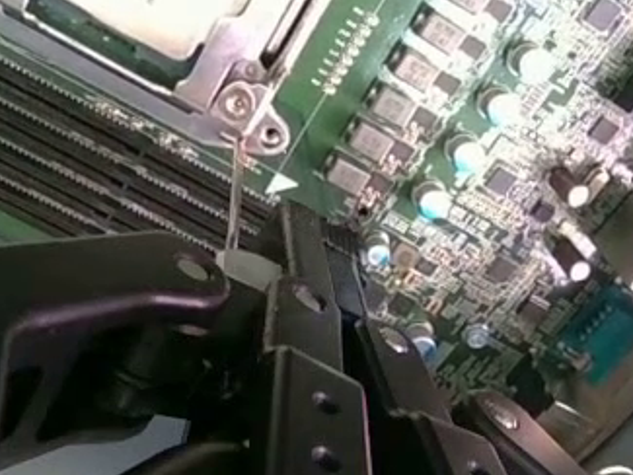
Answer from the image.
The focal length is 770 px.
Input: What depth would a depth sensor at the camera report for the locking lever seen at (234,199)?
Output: Looks like 8.1 inches.
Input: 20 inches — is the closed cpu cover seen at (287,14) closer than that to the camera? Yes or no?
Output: Yes
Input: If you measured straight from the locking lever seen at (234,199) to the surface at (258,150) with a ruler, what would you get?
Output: It's about 0.6 inches.
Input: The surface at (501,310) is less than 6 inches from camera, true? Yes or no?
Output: No
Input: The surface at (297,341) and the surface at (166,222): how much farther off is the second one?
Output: Roughly 4.0 inches.
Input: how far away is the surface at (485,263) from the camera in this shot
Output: The depth is 8.7 inches.
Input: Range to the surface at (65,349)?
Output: It's roughly 3.5 inches from the lens.
